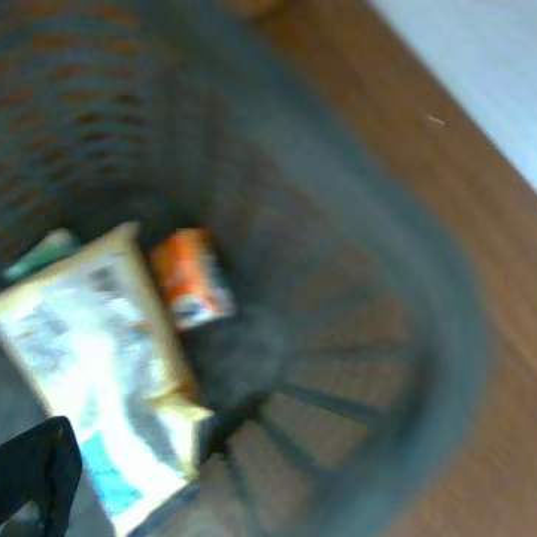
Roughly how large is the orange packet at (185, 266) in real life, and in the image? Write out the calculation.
Real size ≈ 7.2 cm
Edge pixels: (174, 235), (207, 323)
Apparent size = √((207 - 174)² + (323 - 235)²) = 94 px
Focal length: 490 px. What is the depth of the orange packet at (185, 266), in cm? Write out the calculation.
Distance = focal length · real size / apparent size = 490 · 7.2 / 94 = 37.5 cm
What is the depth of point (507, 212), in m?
0.551
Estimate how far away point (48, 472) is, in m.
0.086
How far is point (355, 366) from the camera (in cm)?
28.2
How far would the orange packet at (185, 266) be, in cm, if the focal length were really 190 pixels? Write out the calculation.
Distance = focal length · real size / apparent size = 190 · 7.2 / 94 = 14.6 cm
